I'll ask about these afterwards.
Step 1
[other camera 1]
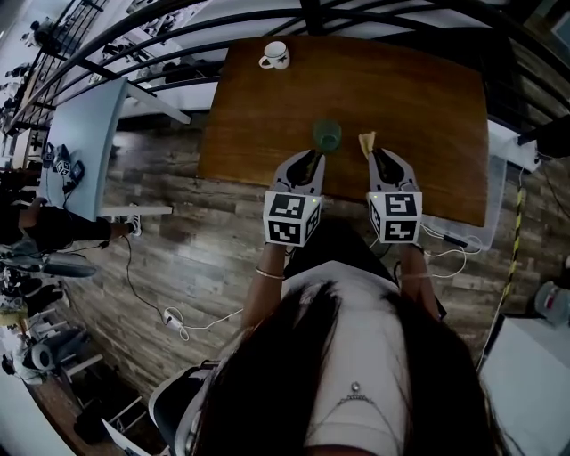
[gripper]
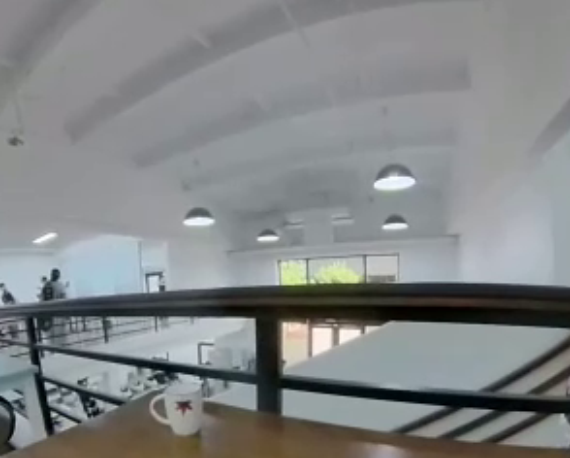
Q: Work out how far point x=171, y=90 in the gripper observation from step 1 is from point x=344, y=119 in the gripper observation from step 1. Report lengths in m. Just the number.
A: 2.20
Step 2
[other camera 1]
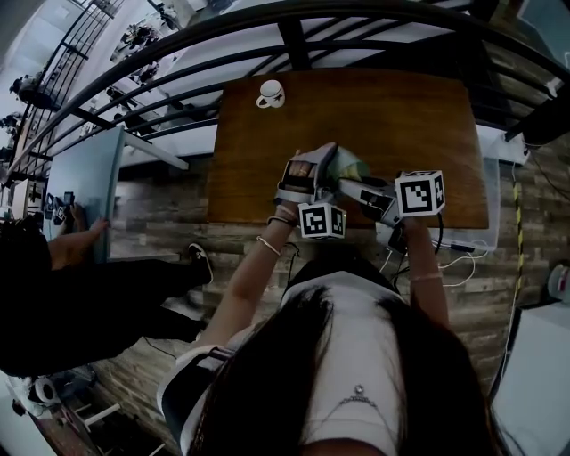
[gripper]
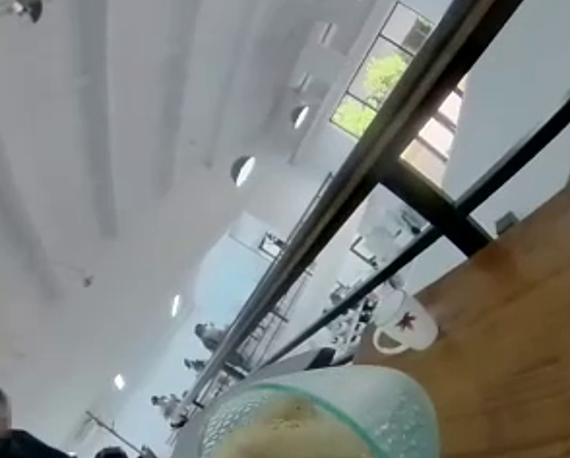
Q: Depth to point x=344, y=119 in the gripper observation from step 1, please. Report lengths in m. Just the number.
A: 4.19
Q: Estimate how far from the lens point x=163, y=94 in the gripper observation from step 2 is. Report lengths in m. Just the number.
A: 3.63
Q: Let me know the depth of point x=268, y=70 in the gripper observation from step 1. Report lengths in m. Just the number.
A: 3.43
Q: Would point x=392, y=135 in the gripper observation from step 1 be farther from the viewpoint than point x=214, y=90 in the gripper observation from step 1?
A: Yes.
